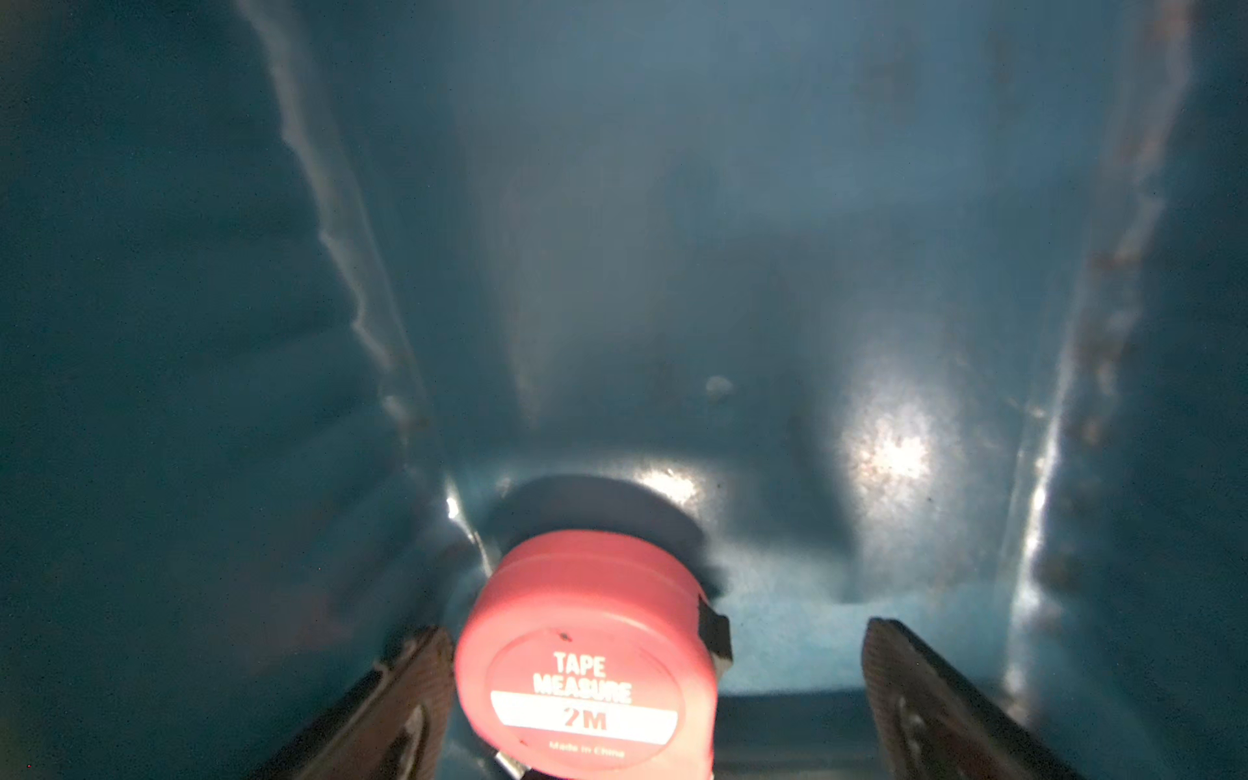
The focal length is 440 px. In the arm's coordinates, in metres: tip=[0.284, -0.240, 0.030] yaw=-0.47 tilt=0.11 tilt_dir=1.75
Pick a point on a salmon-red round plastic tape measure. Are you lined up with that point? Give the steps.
Salmon-red round plastic tape measure: pixel (587, 668)
Where the gripper would land: (641, 638)
Gap right in the picture ≈ -0.010 m
Gap up in the picture ≈ 0.000 m
Picture right, in the arm's axes = (cos(yaw), sin(yaw)) = (cos(-0.47), sin(-0.47)) = (0.892, -0.453)
Picture up, in the arm's axes = (-sin(yaw), cos(yaw)) = (0.453, 0.892)
Move = gap right × picture right + gap up × picture up = -0.010 × (0.892, -0.453) + 0.000 × (0.453, 0.892) = (-0.009, 0.005) m
New position = tip + move = (0.284, -0.240) + (-0.009, 0.005) = (0.275, -0.235) m
Length of the move = √((-0.009)² + 0.005²) = 0.010 m
Lined up (within 0.02 m)? 0.010 < 0.02, so yes
